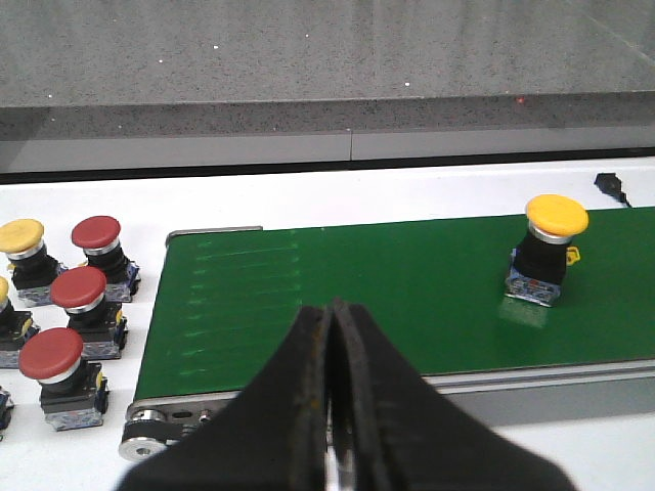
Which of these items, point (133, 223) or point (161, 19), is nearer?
point (133, 223)

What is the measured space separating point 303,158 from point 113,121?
21.3 centimetres

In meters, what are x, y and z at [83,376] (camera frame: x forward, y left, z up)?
(0.343, 0.166, -0.105)

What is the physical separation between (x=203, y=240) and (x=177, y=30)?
1.350ft

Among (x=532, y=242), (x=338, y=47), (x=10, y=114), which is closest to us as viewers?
(x=532, y=242)

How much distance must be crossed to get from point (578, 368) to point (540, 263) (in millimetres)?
71

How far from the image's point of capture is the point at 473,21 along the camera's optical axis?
0.723 m

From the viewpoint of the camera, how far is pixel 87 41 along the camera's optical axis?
659 mm

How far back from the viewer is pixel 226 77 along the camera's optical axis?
58.3 cm

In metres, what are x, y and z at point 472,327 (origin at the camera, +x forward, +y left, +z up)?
(0.345, -0.099, -0.072)

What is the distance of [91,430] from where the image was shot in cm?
36.2

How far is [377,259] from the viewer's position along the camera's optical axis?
39.5 cm

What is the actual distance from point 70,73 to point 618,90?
620 mm

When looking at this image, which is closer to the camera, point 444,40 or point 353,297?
point 353,297

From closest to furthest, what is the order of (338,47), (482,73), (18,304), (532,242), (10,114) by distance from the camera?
(532,242) → (18,304) → (10,114) → (482,73) → (338,47)

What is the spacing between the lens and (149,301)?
0.450 m

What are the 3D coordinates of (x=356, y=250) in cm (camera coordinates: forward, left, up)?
(40.3, -2.3, -2.2)

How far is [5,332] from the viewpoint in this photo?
0.376 meters

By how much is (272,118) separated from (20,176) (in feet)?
0.998

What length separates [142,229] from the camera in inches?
20.62

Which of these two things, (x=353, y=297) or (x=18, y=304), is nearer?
(x=353, y=297)

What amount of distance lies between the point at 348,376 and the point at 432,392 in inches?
0.72

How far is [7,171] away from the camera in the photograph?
584 millimetres
